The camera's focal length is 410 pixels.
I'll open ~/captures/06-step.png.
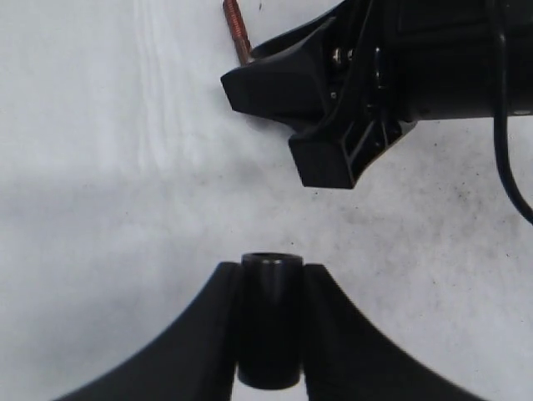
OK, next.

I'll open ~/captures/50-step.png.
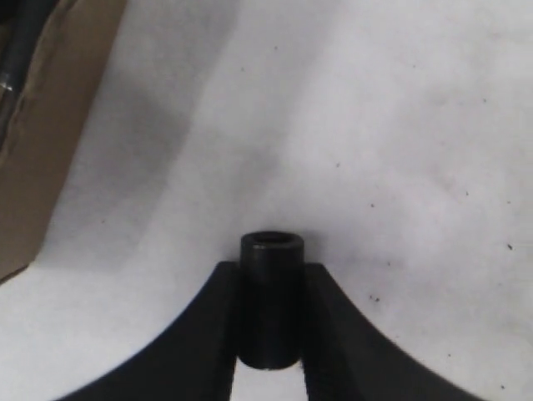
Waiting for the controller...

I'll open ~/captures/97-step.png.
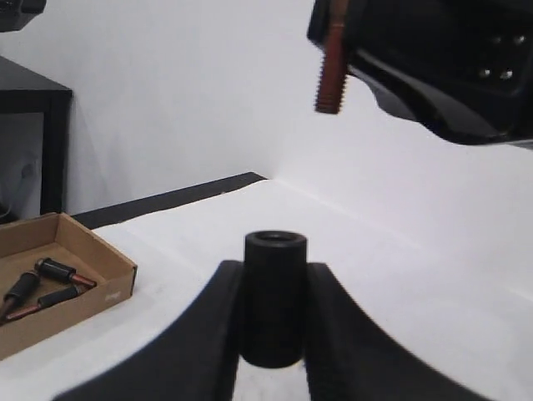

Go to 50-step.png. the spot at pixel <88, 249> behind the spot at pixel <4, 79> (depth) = 34 mm
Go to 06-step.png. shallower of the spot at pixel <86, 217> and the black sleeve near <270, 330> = the black sleeve near <270, 330>
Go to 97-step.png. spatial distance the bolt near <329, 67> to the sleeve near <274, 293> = 71 mm
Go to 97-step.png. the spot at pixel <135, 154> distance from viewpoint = 1192 mm
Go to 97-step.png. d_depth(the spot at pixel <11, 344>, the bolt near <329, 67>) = 242 mm
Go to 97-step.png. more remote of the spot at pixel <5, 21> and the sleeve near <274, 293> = the spot at pixel <5, 21>
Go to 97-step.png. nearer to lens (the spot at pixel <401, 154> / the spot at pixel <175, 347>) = the spot at pixel <175, 347>
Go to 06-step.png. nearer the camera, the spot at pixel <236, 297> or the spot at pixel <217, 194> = the spot at pixel <236, 297>
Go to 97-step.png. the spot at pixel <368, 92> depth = 747 mm
